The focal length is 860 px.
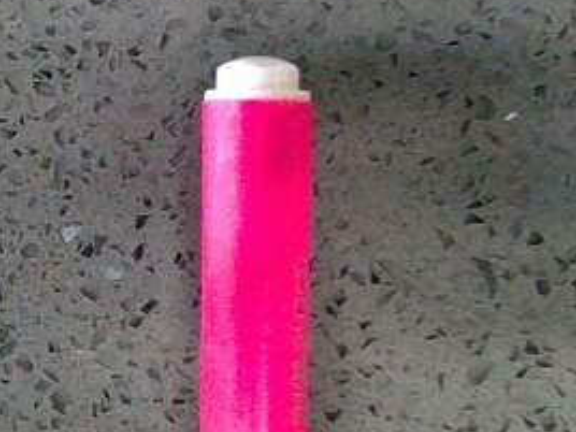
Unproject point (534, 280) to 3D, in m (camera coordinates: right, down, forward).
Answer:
(0.036, 0.009, 0.131)

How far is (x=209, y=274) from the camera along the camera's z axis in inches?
4.72

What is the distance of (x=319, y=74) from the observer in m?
0.126

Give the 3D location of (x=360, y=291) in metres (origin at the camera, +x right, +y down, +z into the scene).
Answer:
(0.010, 0.011, 0.130)

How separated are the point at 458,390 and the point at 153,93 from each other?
0.063 meters

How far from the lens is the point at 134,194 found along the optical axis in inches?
5.01

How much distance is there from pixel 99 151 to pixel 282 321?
0.037m

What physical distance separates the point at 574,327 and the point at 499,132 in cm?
3.1

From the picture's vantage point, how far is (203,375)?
123 mm

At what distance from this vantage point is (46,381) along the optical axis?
130mm

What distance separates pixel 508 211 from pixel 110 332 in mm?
61

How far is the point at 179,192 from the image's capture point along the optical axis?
127 mm

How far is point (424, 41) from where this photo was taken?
126mm

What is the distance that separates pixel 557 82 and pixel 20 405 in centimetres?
9.3

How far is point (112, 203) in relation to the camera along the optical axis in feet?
0.417

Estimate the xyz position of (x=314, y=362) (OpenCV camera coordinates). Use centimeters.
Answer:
(0.4, 2.1, 13.1)

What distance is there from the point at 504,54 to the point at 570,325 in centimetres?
4.1

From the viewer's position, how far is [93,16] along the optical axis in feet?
0.406
